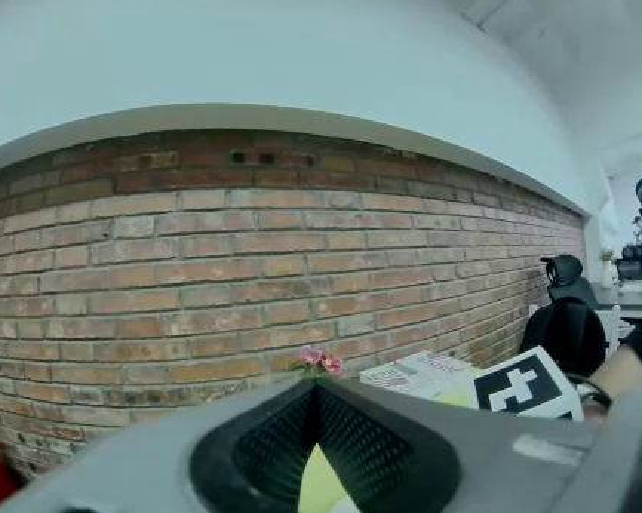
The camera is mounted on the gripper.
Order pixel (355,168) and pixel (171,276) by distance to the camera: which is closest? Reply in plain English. Comparing pixel (355,168) and pixel (171,276), the smaller distance from the camera belongs to pixel (171,276).
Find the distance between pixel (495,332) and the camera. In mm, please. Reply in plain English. The distance between the camera and pixel (495,332) comes out to 814 millimetres.
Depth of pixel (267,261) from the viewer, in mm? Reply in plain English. The estimated depth of pixel (267,261) from the camera is 529 millimetres.
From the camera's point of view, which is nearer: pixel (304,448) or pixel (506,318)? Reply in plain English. Of pixel (304,448) and pixel (506,318), the camera is closer to pixel (304,448).
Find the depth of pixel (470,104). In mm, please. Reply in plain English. The range from the camera to pixel (470,104) is 717 millimetres.
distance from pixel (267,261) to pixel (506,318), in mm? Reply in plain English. The distance from pixel (267,261) to pixel (506,318) is 1068 millimetres.
